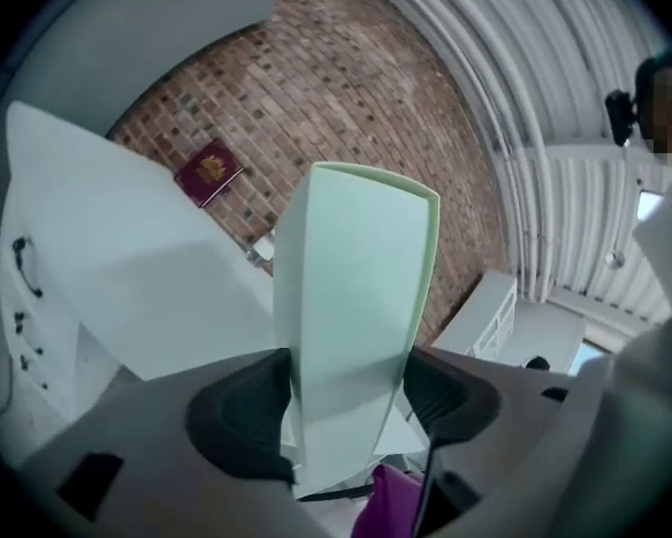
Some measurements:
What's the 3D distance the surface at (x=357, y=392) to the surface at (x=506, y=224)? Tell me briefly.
About 218.5 cm apart.
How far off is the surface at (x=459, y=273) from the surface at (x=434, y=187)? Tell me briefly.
My estimate is 69.7 cm.
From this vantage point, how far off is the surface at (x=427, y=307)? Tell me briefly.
It's about 111.4 cm away.
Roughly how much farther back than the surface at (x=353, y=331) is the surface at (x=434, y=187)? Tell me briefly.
Around 80.9 cm, I think.
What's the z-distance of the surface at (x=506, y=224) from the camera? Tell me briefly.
It's about 129.5 cm away.
